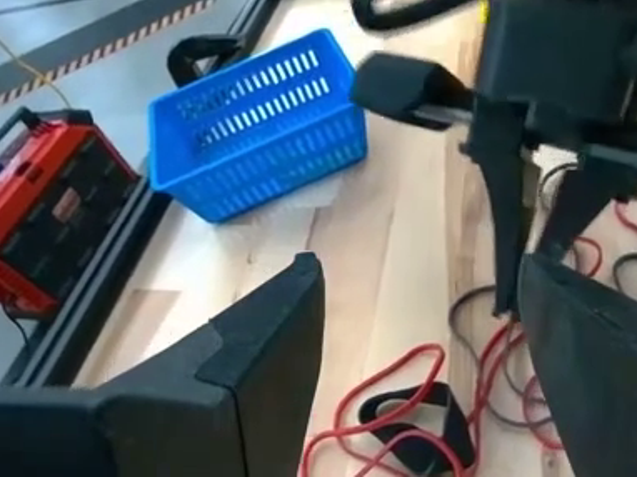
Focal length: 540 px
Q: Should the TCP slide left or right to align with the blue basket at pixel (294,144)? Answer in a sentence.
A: From the hand's current position, the blue basket at pixel (294,144) is to the left.
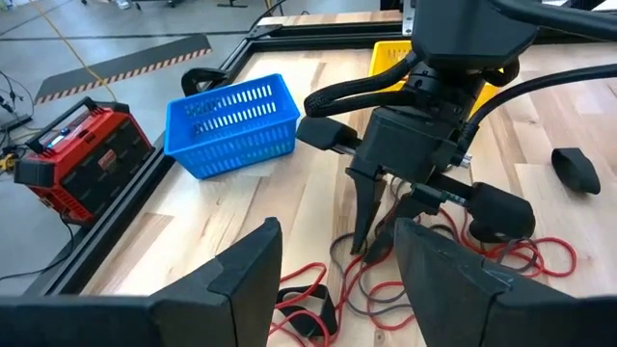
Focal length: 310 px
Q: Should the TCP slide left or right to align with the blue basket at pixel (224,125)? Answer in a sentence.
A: From the hand's current position, the blue basket at pixel (224,125) is to the left.
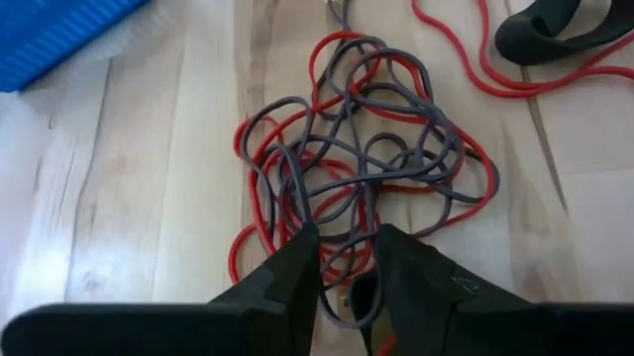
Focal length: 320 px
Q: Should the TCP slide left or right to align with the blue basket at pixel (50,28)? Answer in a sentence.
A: From the hand's current position, the blue basket at pixel (50,28) is to the left.
